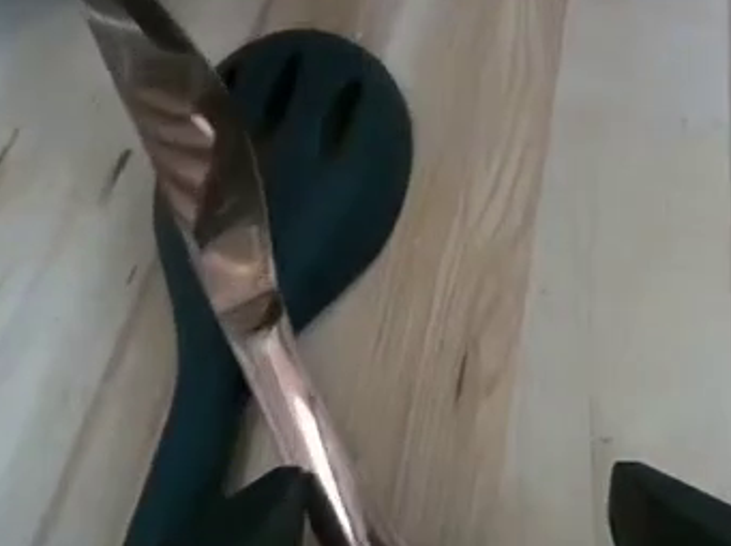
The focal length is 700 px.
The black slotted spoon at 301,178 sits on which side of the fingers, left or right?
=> Left, I think.
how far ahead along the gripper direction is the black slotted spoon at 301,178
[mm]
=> Roughly 53 millimeters ahead of the tips.
